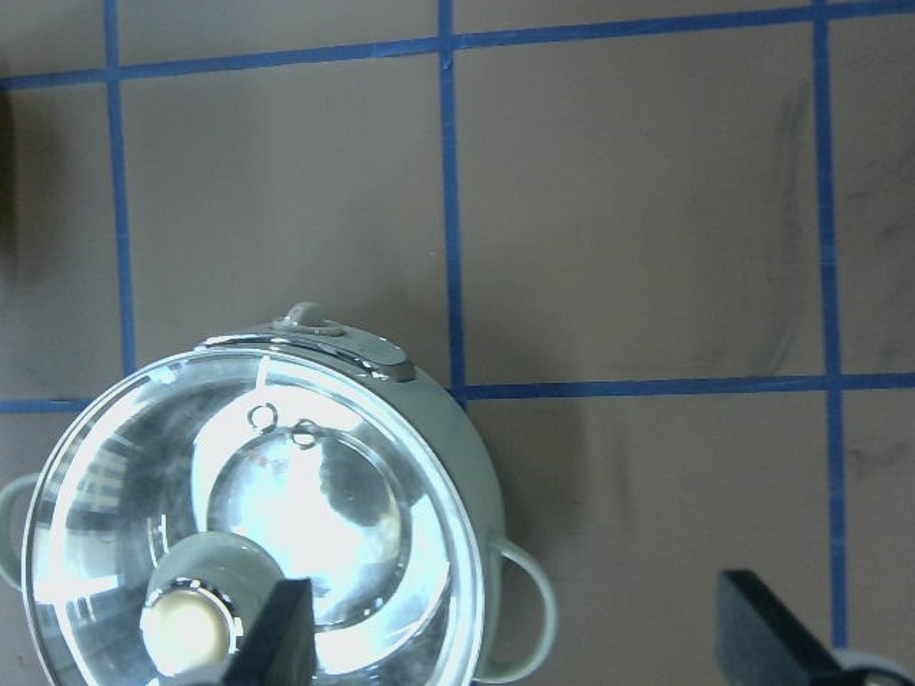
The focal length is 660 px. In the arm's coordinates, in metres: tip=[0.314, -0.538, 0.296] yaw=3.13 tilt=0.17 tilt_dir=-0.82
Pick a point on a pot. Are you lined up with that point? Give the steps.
Pot: at (288, 449)
Spot straight below the gripper: (530, 439)
Offset right in the picture ~ -0.154 m
Offset up in the picture ~ -0.001 m
Picture right, in the arm's axes = (cos(yaw), sin(yaw)) = (cos(3.13), sin(3.13)) = (-1.000, 0.012)
Picture up, in the arm's axes = (-sin(yaw), cos(yaw)) = (-0.012, -1.000)
Move = offset right * picture right + offset up * picture up = -0.154 * (-1.000, 0.012) + (-0.001) * (-0.012, -1.000) = (0.154, -0.001) m
Target = tip + move = (0.314, -0.538) + (0.154, -0.001) = (0.468, -0.539) m
Length of the move = sqrt(0.154**2 + (-0.001)**2) = 0.154 m
Lined up (within 0.02 m)? 0.154 >= 0.02, so no
